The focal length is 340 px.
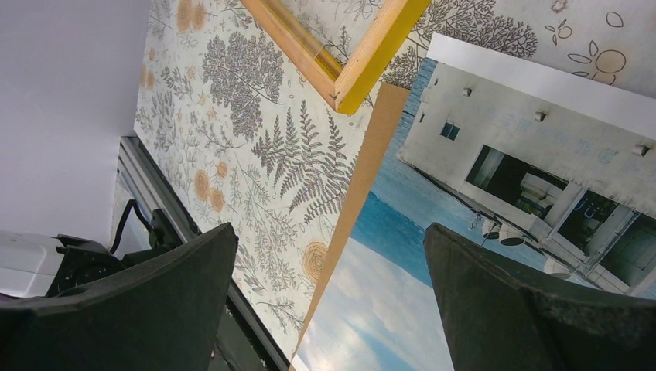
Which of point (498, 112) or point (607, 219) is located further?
point (498, 112)

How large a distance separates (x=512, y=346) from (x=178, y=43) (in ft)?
1.616

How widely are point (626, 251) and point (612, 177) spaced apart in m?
0.033

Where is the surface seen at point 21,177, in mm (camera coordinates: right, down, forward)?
(-527, -21, 562)

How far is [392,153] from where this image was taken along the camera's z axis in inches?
8.75

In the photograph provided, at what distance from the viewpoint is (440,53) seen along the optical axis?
0.192 m

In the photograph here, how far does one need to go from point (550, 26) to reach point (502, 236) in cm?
10.6

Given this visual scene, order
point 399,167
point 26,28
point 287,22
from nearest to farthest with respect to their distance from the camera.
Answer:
1. point 399,167
2. point 287,22
3. point 26,28

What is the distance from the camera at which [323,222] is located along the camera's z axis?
0.276m

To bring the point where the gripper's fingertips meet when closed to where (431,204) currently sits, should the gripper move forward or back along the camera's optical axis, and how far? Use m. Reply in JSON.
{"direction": "forward", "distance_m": 0.057}

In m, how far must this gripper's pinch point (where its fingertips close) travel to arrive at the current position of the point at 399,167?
0.090

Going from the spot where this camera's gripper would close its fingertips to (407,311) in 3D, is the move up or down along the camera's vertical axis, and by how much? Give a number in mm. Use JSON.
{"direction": "down", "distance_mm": 63}

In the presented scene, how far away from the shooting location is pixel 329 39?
25.8 cm

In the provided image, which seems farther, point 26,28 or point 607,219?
point 26,28

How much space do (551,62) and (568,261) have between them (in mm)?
96

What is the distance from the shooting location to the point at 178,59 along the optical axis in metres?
0.441

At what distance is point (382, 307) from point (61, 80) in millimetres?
595

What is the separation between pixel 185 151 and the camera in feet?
1.457

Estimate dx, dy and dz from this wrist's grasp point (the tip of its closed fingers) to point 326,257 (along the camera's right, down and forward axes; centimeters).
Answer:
(-0.4, 3.8, 12.4)

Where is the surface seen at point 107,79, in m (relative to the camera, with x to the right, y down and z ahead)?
(-0.377, -0.184, 0.557)

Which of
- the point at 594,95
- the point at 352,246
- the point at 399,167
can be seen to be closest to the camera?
the point at 594,95

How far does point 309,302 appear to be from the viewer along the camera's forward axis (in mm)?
296

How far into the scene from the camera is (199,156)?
1.370 ft

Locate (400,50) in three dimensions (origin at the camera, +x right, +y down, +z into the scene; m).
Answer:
(0.045, -0.091, 0.217)

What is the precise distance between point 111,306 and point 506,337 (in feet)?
0.289

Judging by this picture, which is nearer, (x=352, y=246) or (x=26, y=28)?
(x=352, y=246)

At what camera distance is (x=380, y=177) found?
23.1 cm
